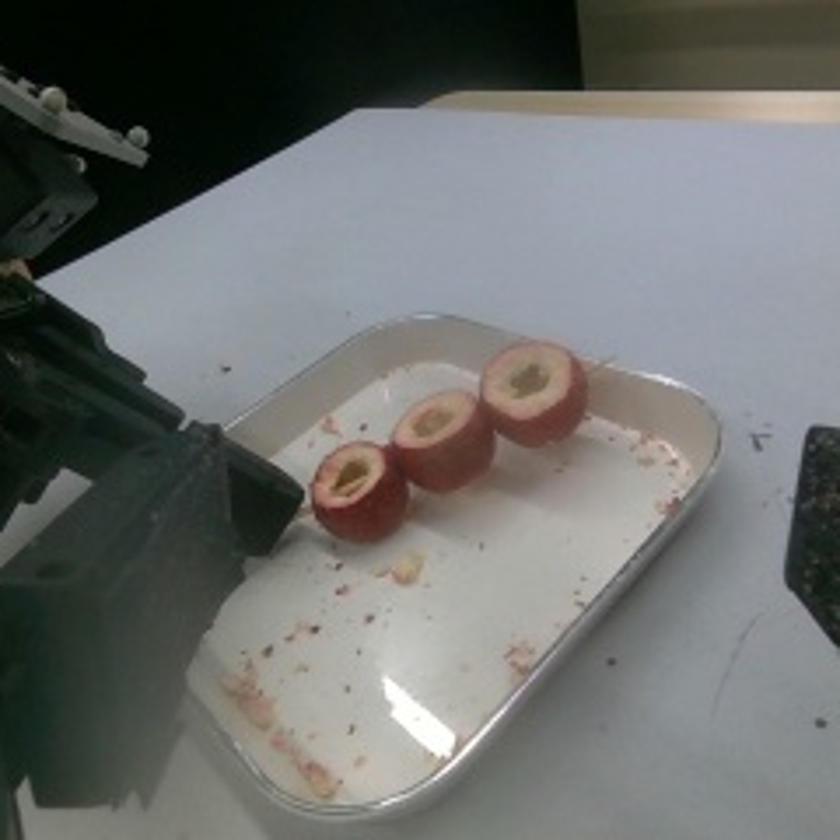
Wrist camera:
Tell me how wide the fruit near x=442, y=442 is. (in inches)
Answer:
1.1 inches
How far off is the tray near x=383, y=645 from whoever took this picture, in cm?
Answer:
19.2 centimetres
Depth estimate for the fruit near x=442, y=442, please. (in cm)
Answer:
21.4 centimetres
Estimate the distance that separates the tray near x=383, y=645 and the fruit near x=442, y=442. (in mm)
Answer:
57 millimetres
